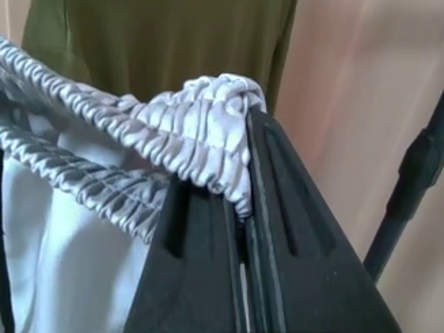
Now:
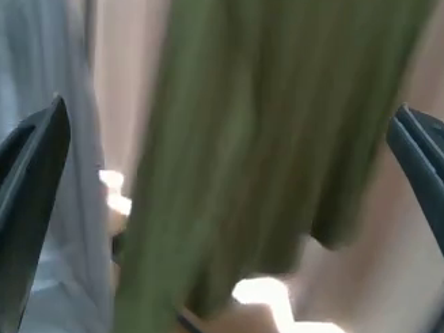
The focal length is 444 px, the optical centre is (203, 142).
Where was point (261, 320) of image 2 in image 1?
out of view
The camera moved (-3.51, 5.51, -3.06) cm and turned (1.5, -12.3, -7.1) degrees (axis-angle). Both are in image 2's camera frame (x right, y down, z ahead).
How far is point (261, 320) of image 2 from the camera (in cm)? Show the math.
Same point in image 1: out of view, so can't triangulate
Estimated depth ≈ 104.1 cm
